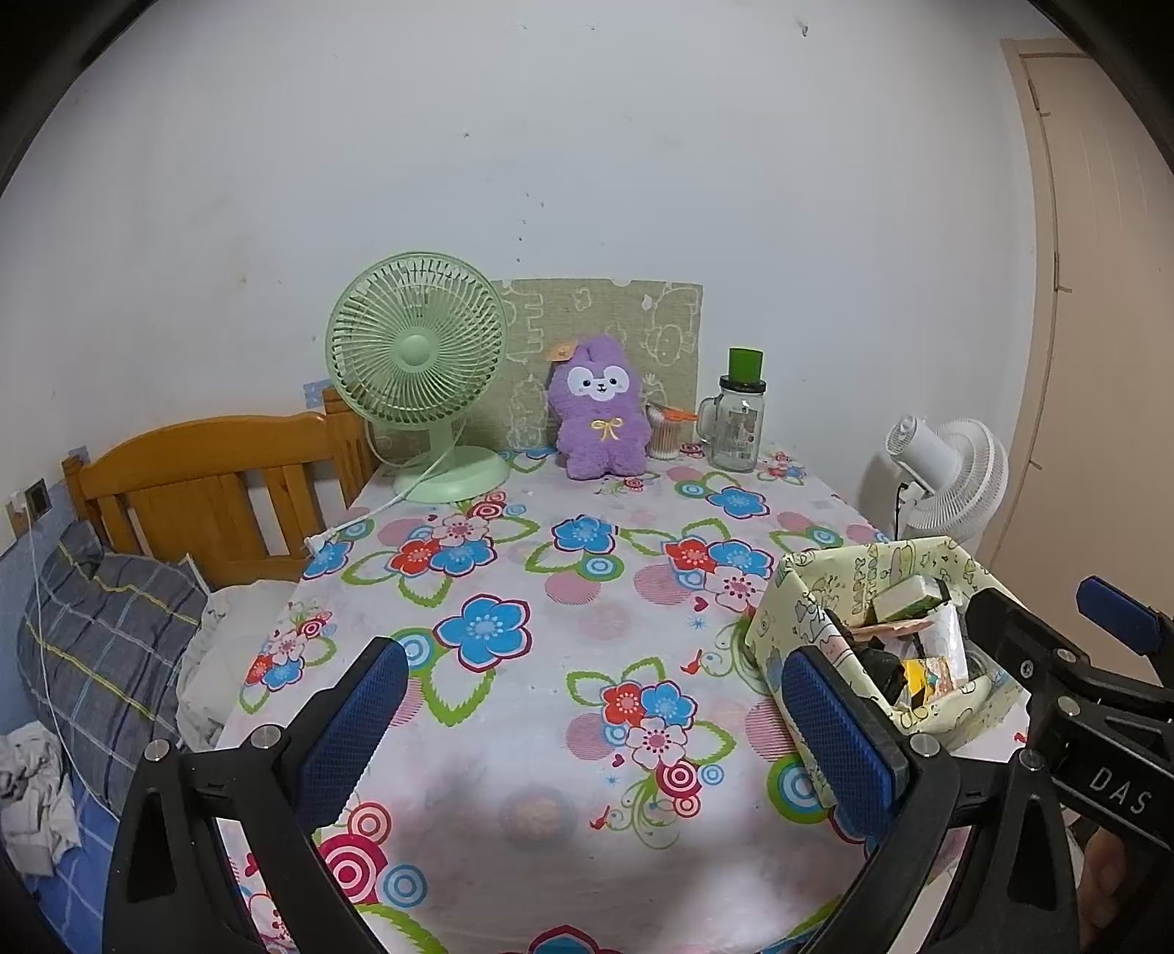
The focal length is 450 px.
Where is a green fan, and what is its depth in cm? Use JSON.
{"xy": [417, 329], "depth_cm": 43.7}
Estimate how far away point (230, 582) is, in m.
0.741
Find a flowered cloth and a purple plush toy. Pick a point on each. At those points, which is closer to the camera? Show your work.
Flowered cloth: at (585, 773), depth ≈ 25.4 cm
Purple plush toy: at (605, 432), depth ≈ 62.7 cm
Depths: 25.4 < 62.7
Answer: flowered cloth
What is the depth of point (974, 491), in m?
0.620
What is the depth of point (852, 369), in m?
0.771
